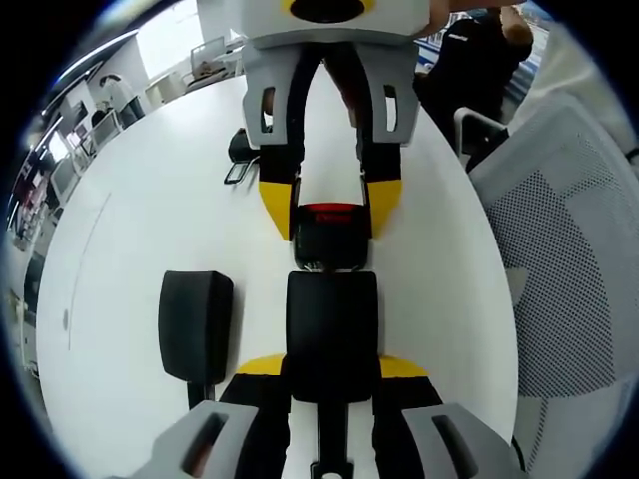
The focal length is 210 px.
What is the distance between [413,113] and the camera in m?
0.09

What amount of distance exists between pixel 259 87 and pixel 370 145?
0.07 m

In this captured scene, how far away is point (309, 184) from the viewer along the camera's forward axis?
0.590 ft

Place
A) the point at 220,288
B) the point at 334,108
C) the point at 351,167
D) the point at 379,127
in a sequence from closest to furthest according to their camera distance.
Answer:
the point at 379,127 → the point at 220,288 → the point at 351,167 → the point at 334,108

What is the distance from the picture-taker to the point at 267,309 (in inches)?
5.22

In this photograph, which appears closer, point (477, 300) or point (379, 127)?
point (379, 127)

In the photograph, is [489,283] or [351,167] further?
[351,167]

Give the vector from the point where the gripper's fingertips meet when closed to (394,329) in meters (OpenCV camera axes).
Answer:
(0.038, -0.011, 0.012)

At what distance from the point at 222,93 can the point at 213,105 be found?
74 millimetres

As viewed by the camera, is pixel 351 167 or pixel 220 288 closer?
pixel 220 288

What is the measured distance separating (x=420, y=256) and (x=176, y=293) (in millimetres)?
173

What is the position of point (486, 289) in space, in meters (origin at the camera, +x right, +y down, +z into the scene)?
(0.127, 0.028, 0.137)

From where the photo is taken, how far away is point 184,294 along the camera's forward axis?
0.11 metres

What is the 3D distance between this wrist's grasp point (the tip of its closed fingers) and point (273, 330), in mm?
43

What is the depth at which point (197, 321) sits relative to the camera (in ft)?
0.34

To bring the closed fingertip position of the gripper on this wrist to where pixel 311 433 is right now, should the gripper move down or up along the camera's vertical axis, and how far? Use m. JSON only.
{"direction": "down", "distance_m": 0.052}

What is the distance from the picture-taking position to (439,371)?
0.371 ft

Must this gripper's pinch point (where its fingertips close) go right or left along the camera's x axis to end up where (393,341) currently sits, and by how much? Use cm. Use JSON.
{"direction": "right", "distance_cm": 3.7}

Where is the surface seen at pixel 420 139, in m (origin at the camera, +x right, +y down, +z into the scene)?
(0.113, -0.145, 0.217)

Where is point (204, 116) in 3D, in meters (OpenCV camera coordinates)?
(-0.223, -0.248, 0.266)

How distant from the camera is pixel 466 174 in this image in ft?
0.64

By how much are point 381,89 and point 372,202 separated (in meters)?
0.07

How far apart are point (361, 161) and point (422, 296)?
98 millimetres

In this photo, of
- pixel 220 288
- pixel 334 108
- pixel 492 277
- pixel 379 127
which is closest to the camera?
pixel 379 127

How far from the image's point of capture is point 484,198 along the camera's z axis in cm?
19.1

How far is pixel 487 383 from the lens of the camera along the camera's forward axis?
0.343 feet

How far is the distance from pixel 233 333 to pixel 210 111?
0.38m
